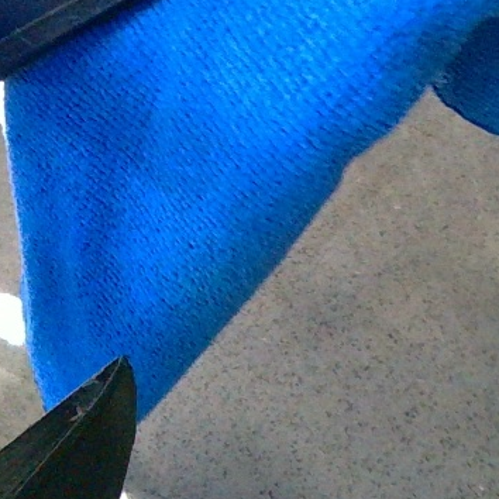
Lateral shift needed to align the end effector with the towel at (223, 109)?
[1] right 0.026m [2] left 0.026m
2
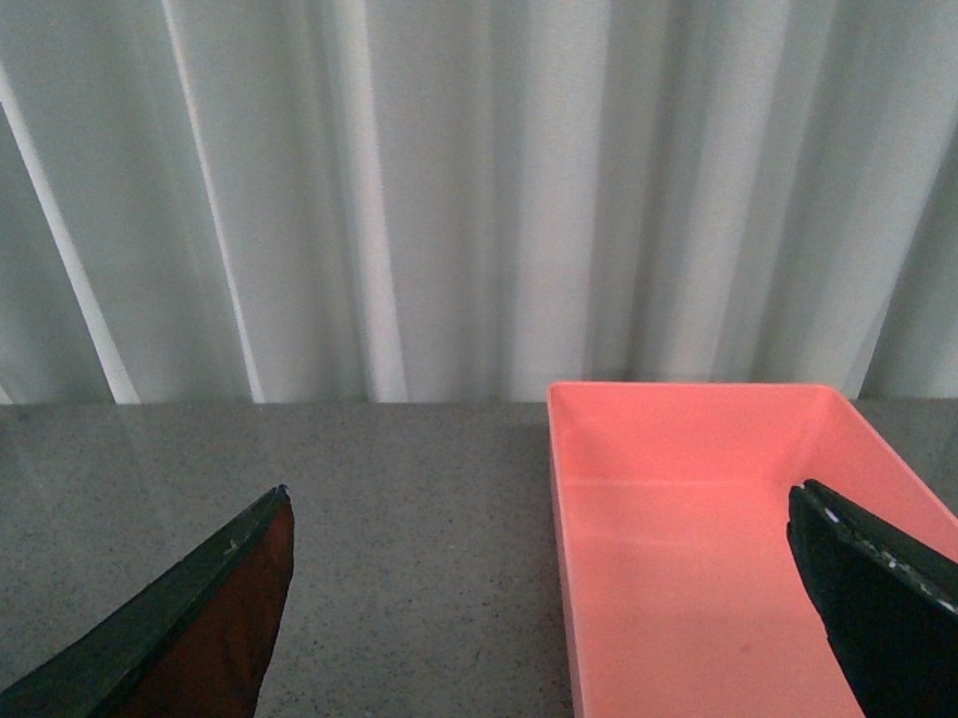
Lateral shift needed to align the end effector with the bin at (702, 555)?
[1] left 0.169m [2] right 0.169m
2
